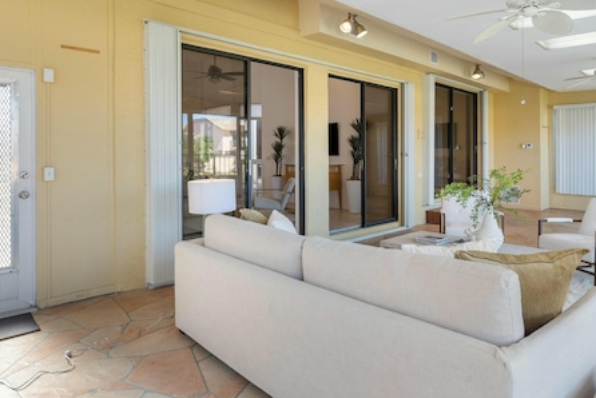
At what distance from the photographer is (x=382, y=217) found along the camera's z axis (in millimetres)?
7172

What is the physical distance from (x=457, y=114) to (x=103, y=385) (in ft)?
26.9

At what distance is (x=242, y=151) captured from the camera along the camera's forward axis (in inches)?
200

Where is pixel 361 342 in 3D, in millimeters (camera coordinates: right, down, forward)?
(256, 561, 1648)

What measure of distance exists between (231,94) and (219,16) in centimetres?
88

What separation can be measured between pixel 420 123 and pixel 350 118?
1.41m

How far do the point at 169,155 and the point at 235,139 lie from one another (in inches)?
38.5

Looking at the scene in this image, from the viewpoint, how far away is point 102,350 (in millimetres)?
2938

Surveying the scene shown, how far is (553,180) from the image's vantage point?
31.0 feet

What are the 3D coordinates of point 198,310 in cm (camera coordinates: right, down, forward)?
(-64, 72, 279)

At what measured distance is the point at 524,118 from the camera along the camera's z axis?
9.09m

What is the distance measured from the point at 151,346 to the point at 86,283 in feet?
4.54

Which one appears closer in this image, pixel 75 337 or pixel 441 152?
pixel 75 337

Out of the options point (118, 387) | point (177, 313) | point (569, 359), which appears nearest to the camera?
point (569, 359)

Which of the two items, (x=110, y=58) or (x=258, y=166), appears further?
(x=258, y=166)

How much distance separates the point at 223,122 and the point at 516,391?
4215mm

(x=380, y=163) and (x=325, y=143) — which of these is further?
(x=380, y=163)

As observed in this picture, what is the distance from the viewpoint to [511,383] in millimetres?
1230

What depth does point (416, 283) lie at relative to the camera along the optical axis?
5.20 feet

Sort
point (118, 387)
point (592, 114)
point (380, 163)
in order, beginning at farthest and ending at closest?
point (592, 114) > point (380, 163) > point (118, 387)

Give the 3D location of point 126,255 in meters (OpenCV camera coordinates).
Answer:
(-1.64, 0.53, 4.15)

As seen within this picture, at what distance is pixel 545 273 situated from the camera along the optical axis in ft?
5.12

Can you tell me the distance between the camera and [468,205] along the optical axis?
193 inches
